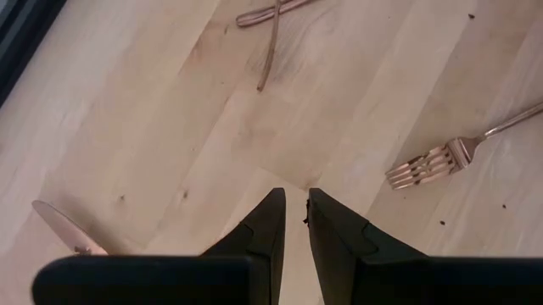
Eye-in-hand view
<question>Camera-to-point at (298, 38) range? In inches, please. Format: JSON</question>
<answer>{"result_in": 8.8}</answer>
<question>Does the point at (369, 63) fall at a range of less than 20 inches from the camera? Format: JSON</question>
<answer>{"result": true}</answer>
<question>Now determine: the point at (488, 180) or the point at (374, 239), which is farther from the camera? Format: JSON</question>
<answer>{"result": "point at (488, 180)"}</answer>
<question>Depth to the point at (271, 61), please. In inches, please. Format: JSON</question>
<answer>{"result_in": 8.8}</answer>
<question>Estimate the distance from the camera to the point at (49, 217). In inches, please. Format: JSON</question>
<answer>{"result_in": 8.3}</answer>
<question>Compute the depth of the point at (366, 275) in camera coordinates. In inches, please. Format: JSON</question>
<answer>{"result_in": 2.3}</answer>
